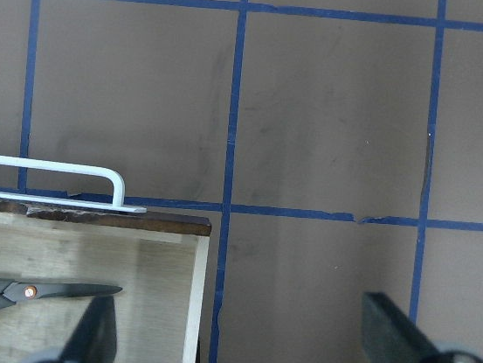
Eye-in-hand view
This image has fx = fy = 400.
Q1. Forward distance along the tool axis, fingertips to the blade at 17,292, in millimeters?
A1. Still 194 mm.

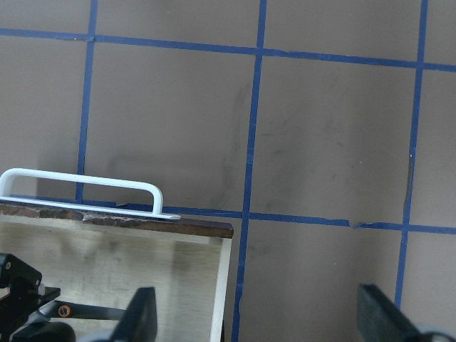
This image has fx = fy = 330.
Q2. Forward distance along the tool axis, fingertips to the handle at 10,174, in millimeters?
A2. Still 181 mm.

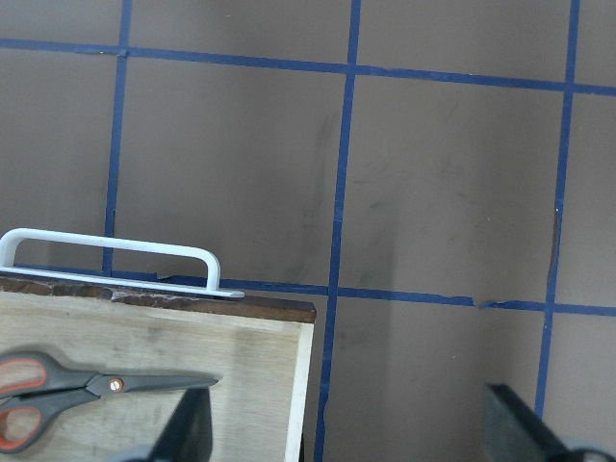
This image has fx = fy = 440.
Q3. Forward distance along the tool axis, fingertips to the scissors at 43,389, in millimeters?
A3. Still 188 mm.

